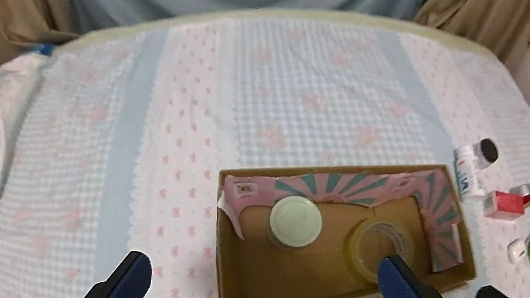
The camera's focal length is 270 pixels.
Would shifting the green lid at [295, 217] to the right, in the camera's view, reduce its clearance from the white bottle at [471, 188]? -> yes
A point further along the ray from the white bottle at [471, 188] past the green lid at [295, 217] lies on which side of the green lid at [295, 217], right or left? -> left
